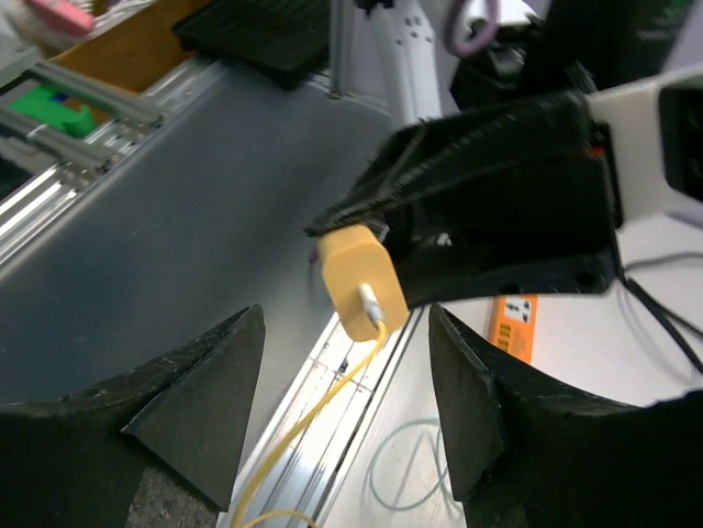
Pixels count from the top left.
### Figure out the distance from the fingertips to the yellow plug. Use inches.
It's 1.1 inches.

